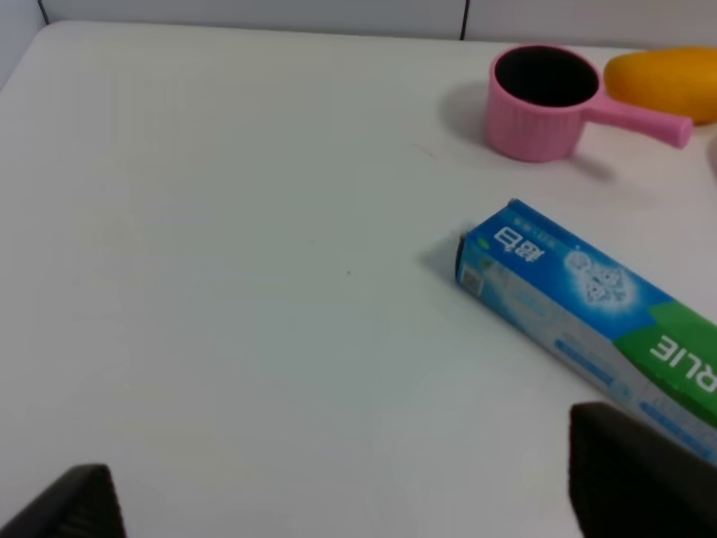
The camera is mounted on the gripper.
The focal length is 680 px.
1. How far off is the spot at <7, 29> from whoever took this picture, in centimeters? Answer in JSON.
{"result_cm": 59.5}
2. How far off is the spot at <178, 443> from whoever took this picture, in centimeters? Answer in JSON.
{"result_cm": 38.5}
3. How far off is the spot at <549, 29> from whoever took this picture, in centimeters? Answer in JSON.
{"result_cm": 66.2}
